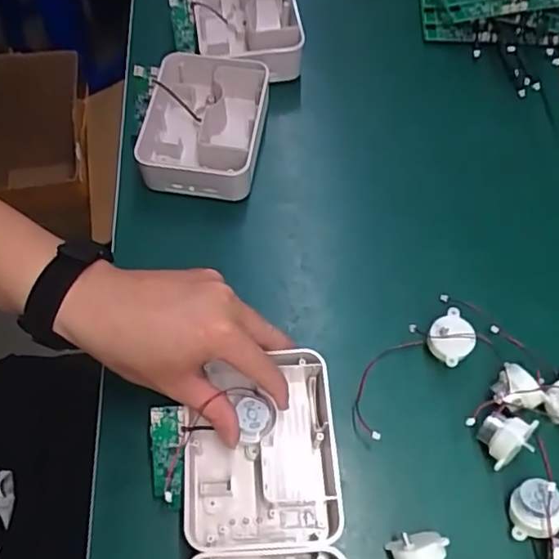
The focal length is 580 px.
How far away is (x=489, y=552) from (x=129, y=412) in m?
0.261

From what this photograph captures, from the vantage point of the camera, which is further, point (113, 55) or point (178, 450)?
point (113, 55)

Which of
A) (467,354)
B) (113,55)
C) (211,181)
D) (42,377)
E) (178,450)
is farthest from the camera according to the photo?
(113,55)

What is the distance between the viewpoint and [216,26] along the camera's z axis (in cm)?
60.9

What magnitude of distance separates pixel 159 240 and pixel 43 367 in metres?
0.195

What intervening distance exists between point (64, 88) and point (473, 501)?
103.7 cm

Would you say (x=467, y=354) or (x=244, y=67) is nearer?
(x=467, y=354)

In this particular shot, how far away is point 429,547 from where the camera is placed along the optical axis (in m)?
0.360

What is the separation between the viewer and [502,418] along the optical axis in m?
0.408

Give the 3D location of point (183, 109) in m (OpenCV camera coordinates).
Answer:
(-0.089, -0.157, 0.542)

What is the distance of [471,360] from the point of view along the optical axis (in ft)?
1.425

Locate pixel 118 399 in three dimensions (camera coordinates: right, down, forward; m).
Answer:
(-0.116, 0.087, 0.412)

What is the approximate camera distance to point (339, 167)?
51.7 cm

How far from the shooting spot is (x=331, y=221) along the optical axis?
0.512m

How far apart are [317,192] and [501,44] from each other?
25.7cm

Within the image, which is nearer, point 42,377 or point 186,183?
point 186,183

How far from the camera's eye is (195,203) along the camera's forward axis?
0.522 metres

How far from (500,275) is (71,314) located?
366 millimetres

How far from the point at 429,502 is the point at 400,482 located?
22 millimetres

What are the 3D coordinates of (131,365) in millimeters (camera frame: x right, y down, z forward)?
(-89, 52, 344)

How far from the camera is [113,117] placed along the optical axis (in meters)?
1.134

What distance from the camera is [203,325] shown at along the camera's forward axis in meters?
0.343

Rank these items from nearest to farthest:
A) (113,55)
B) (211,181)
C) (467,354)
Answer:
(467,354) < (211,181) < (113,55)
